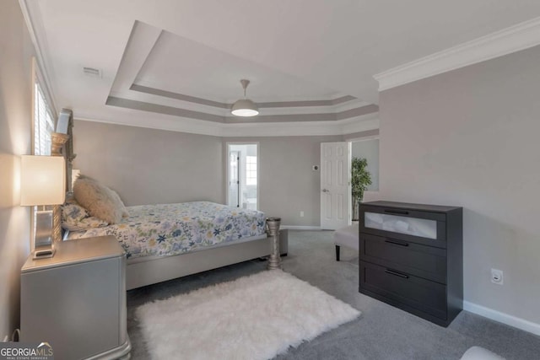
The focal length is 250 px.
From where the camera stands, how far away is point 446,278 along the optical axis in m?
2.05

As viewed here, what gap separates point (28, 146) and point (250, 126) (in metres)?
4.11

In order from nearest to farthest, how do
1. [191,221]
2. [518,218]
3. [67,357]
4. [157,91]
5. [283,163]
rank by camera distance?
[67,357]
[518,218]
[191,221]
[157,91]
[283,163]

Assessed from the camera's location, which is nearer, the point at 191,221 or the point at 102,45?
the point at 102,45

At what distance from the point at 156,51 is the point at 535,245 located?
14.2 feet

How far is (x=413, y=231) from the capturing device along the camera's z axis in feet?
7.43

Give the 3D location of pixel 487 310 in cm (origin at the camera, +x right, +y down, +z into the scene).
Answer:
(189, 114, 217)

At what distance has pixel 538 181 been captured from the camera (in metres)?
1.93

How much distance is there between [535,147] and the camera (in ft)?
6.36

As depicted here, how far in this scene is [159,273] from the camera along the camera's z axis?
260cm

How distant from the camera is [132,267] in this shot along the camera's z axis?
244 cm

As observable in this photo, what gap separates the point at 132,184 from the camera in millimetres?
4520

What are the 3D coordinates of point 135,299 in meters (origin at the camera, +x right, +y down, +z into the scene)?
(-1.34, 1.20, 2.48)

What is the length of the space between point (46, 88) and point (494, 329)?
508 cm

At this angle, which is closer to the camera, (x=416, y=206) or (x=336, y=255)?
(x=416, y=206)

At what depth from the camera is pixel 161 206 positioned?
13.4ft

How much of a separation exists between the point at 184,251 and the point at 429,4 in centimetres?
307

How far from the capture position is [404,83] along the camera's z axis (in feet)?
8.95

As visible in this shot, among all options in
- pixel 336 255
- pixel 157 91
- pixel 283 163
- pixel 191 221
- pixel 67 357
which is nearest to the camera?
pixel 67 357

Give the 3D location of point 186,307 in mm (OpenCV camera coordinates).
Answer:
(-775, 1176, 2293)

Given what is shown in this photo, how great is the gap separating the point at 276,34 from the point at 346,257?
10.2ft

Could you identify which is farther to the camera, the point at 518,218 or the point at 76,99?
the point at 76,99

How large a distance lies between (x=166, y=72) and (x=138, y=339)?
3.51 m
